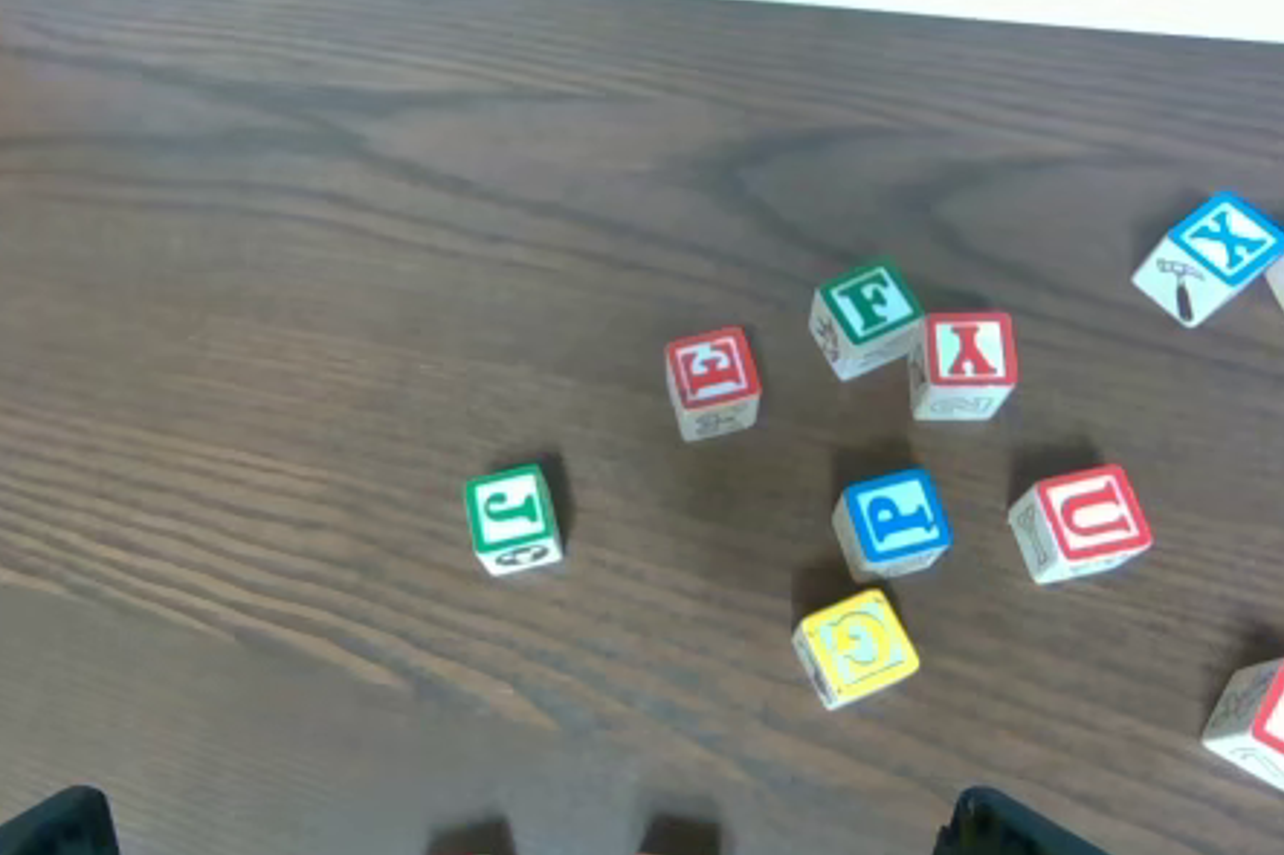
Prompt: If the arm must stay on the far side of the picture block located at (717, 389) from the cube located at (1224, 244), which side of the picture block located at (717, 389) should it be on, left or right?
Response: left

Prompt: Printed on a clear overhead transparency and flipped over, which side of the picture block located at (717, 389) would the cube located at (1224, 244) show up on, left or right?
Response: left

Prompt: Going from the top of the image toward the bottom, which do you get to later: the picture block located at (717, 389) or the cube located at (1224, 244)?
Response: the picture block

